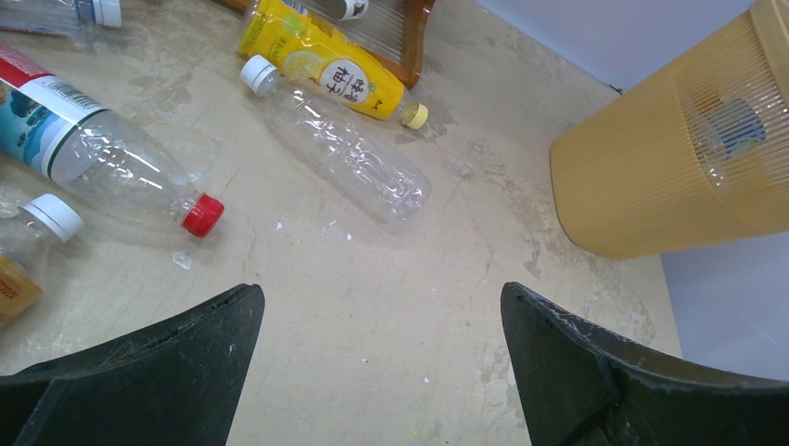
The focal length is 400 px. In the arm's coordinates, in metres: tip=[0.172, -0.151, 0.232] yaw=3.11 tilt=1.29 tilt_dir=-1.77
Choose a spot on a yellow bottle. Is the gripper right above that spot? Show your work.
Yellow bottle: pixel (288, 34)
Going straight down, the gripper lands at: (249, 348)
Error right in the picture ~ -0.020 m (as if seen from straight overhead; perspective puts the point's pixel right of the landing spot)
Error up in the picture ~ 0.273 m
Picture right, in the arm's axes = (cos(yaw), sin(yaw)) = (cos(3.11), sin(3.11)) = (-1.000, 0.032)
Picture up, in the arm's axes = (-sin(yaw), cos(yaw)) = (-0.032, -1.000)
Move = error right * picture right + error up * picture up = -0.020 * (-1.000, 0.032) + 0.273 * (-0.032, -1.000) = (0.011, -0.274) m
New position = tip + move = (0.172, -0.151) + (0.011, -0.274) = (0.183, -0.425) m
Length of the move = sqrt(0.011**2 + (-0.274)**2) = 0.274 m
Lined up (within 0.02 m)? 0.274 >= 0.02, so no
